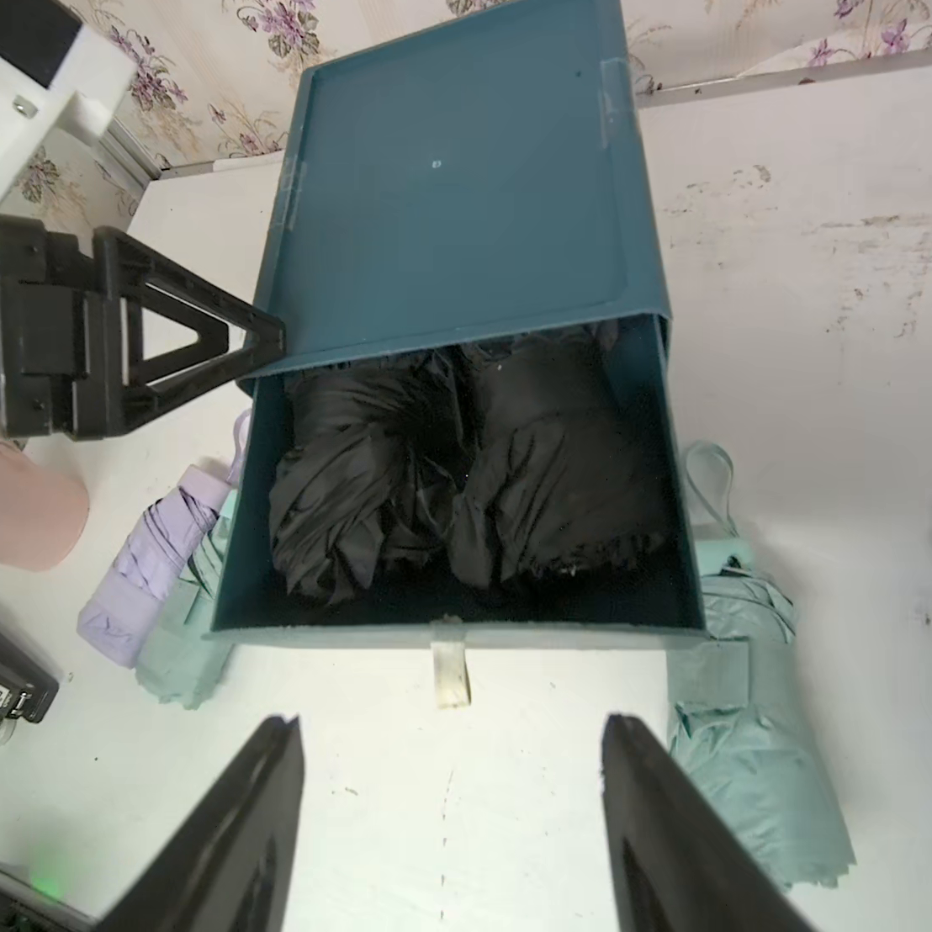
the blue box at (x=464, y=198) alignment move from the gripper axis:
right: 1.0 cm; up: 5.9 cm
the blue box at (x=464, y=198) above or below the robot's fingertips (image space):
above
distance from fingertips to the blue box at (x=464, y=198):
21.7 cm
